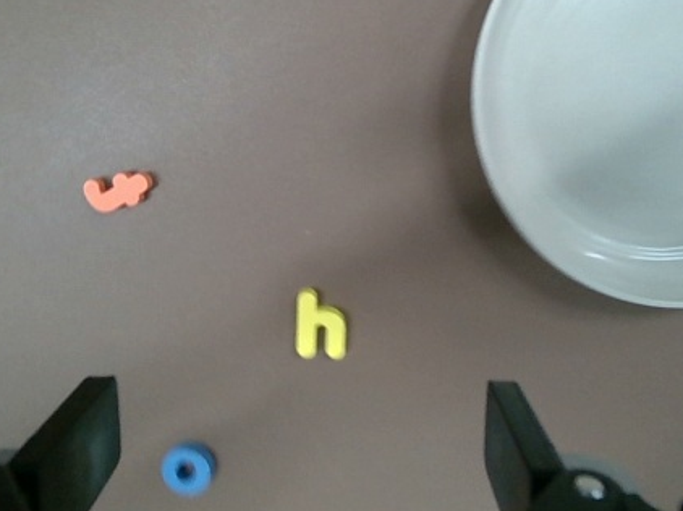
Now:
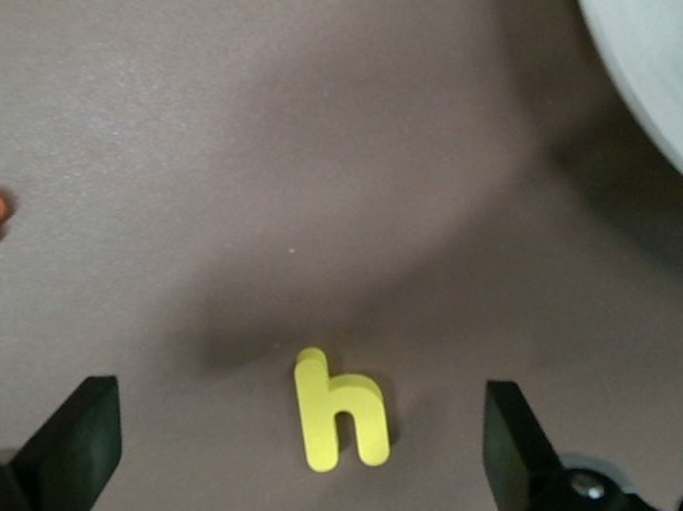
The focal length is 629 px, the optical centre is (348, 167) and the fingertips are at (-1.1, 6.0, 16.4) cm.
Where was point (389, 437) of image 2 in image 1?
[346, 346]
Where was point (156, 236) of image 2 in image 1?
[234, 212]
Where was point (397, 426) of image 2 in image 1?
[352, 341]
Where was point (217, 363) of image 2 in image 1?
[256, 288]
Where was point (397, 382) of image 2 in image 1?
[355, 316]
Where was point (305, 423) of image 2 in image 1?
[299, 329]
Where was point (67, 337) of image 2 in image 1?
[177, 262]
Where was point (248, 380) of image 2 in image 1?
[271, 300]
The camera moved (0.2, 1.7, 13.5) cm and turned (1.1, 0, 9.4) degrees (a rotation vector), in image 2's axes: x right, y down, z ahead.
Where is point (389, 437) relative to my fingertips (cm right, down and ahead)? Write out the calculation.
In image 1: (346, 346)
Lens distortion: small
With the camera's turn undone = (346, 346) rotated by (-1.1, 0, -9.4) degrees = (376, 357)
Shift in y = 357 - 437 = -80 px
Pixels from centre = 357 - 167 = 190 px
Depth = (focal length * move down - pixels from centre * move ahead) / shift = (629 * 1.7 - 190 * 13.5) / (-80) = (1069.3 - 2565) / (-80) = -1495.7 / (-80) = 18.7 cm
Right of the camera = (x - centre x) * depth / focal length = (389 - 348) * 18.7 / 629 = 1.2 cm
Down from the camera = (y - centre y) * depth / focal length = (437 - 167) * 18.7 / 629 = 8.0 cm
From the fingertips = (right, down, depth) - fingertips = (1.2, 8.0, 18.7) - (-1.1, 6.0, 16.4) = (2.3, 2.0, 2.3) cm
Is that point where the fingertips would close? no
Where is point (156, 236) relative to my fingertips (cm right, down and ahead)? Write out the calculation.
In image 1: (234, 212)
Lens distortion: small
With the camera's turn undone = (234, 212) rotated by (-1.1, 0, -9.4) degrees = (244, 242)
Shift in x = 244 - 156 = 88 px
Pixels from centre = 244 - 348 = -104 px
Depth = (focal length * move right - pixels from centre * move ahead) / shift = (629 * 0.2 - (-104) * 13.5) / 88 = (125.8 - (-1404)) / 88 = 1529.8 / 88 = 17.4 cm
Right of the camera = (x - centre x) * depth / focal length = (156 - 348) * 17.4 / 629 = -5.3 cm
Down from the camera = (y - centre y) * depth / focal length = (236 - 167) * 17.4 / 629 = 1.9 cm
From the fingertips = (right, down, depth) - fingertips = (-5.3, 1.9, 17.4) - (-1.1, 6.0, 16.4) = (-4.2, -4.1, 1.0) cm
Is that point where the fingertips would close? no
